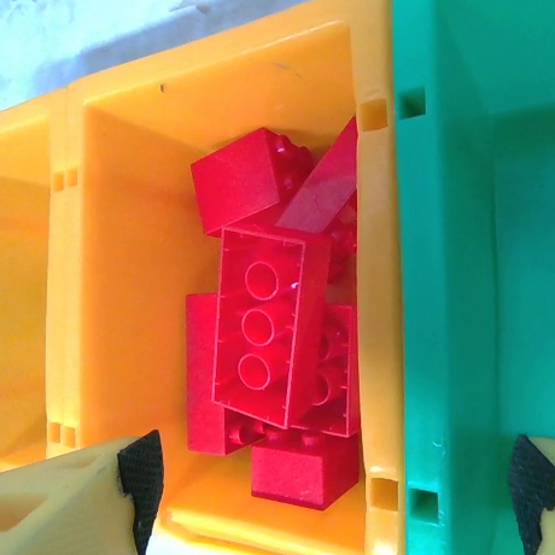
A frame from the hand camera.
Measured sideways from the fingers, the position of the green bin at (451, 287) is 2.7 centimeters to the right.
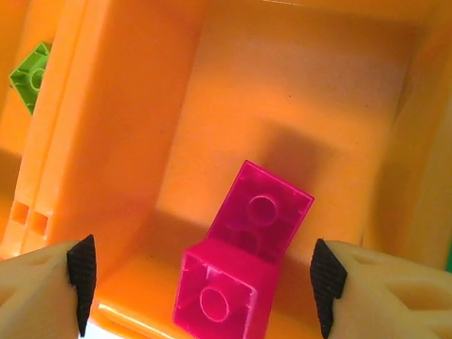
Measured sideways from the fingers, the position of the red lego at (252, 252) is 2.1 centimeters to the right.
